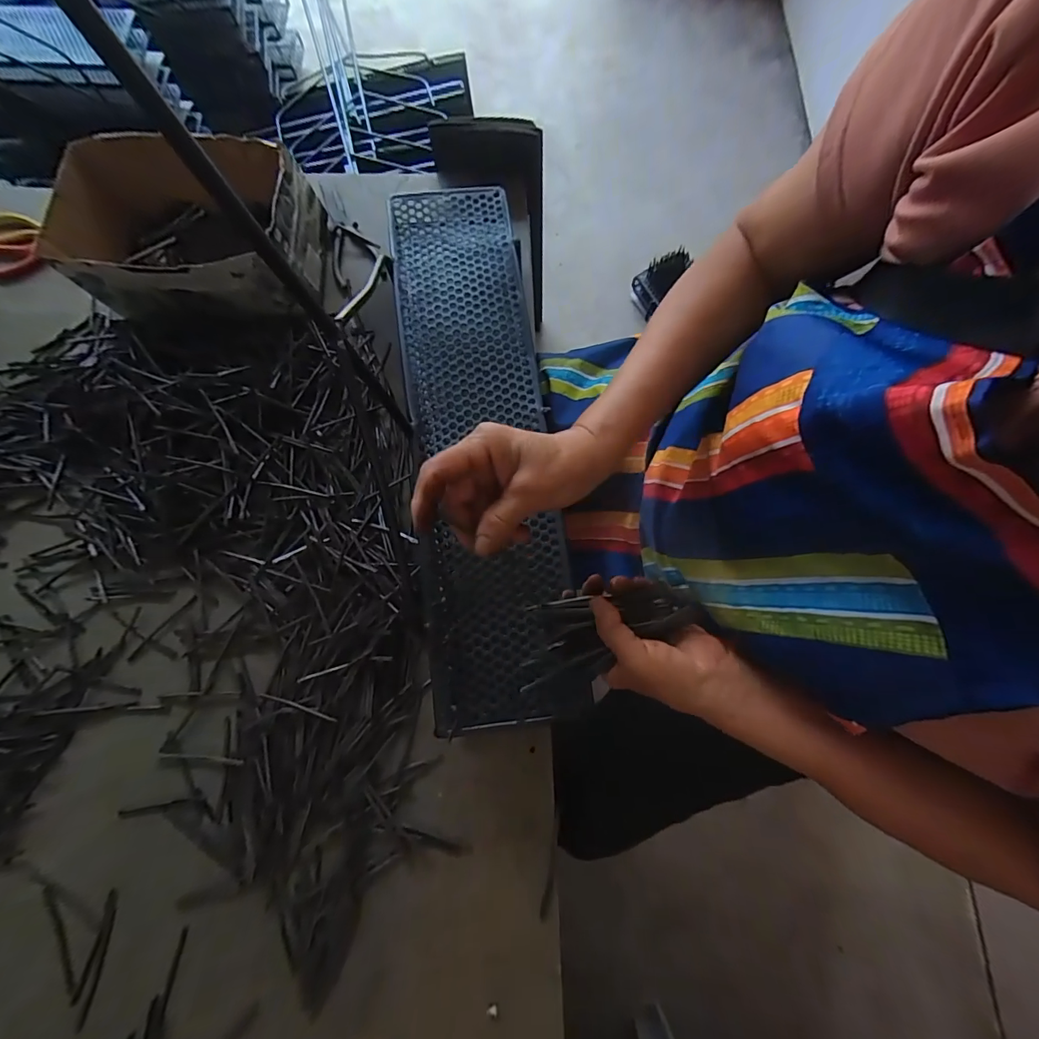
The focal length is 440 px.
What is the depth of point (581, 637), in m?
0.353
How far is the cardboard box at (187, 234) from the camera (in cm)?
56.0
